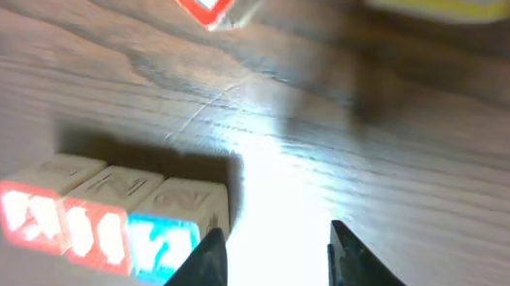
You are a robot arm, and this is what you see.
does the gripper's pointing line pass within 40mm of the red block at (99,250)
1: Yes 2: No
2: No
How far must the end effector move forward until its tips are level with the red block at (99,250)?
1: 75mm 2: 23mm 3: 12mm 4: 41mm
2: 23mm
